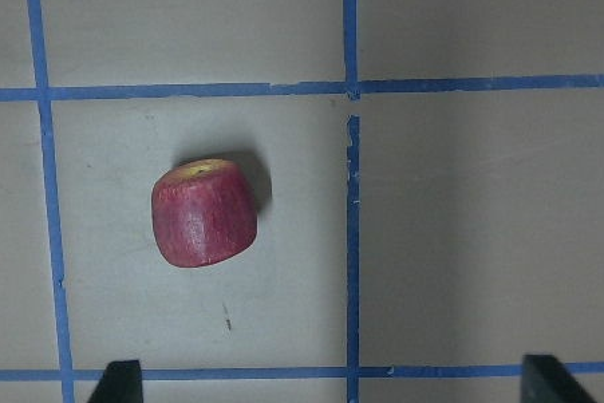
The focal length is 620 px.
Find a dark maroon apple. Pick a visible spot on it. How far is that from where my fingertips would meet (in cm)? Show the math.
Where the fingertips would meet: at (327, 371), depth ≈ 16.0 cm
Dark maroon apple: at (202, 200), depth ≈ 42.0 cm
Forward = object depth - fingertip depth = 42.0 - 16.0 = 26.0 cm
Right of the fingertips ≈ -6.4 cm
Down from the fingertips ≈ -2.2 cm
Distance = √(forward² + right² + down²) = √(26.0² + (-6.4)² + (-2.2)²) = 26.9 cm
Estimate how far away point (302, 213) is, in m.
0.494
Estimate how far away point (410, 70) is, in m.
0.472
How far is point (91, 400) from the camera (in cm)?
12.6
